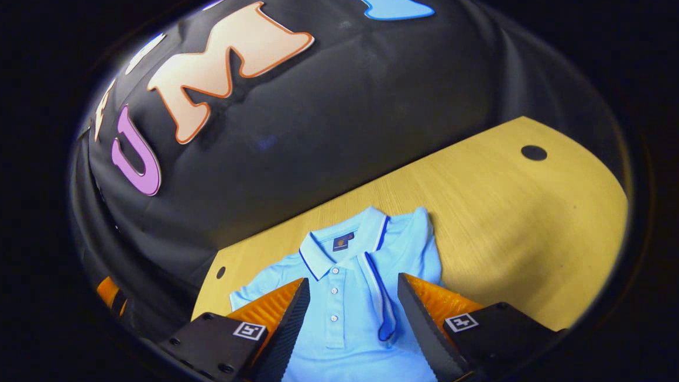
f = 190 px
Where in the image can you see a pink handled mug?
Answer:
I can't spot any pink handled mug.
Let me know the depth of point [219, 154]. Round it. Reply in plain English.
Answer:
I'd say 13 inches.
Let me know the depth of the wooden table at [501, 218]. Round it. Reply in plain English.
Answer:
Close to 7 inches.
Find a light blue polo shirt. Give the pixel, then the depth in inches.
Answer:
[349, 336], 6 inches
Find the real distance, not the image one, between point [435, 274] and point [339, 324]. Round it. Reply in plain English.
Answer:
Just about 5 inches.
